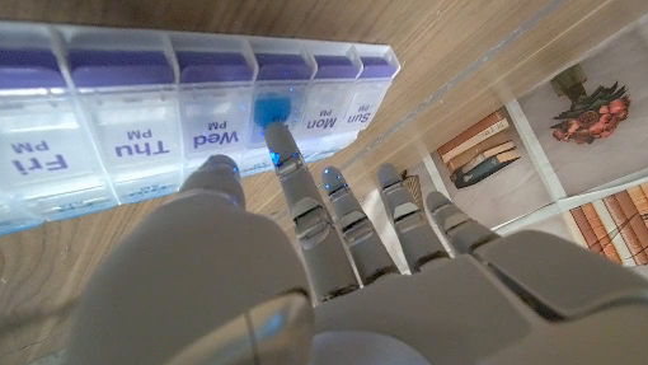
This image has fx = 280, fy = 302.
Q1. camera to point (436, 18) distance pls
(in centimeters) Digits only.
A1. 18.5

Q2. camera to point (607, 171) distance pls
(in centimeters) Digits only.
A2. 39.4

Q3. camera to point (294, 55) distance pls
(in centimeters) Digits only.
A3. 14.8

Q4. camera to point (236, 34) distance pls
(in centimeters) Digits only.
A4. 13.4

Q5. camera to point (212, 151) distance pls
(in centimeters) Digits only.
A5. 15.6

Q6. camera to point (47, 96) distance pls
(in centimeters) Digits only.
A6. 10.1

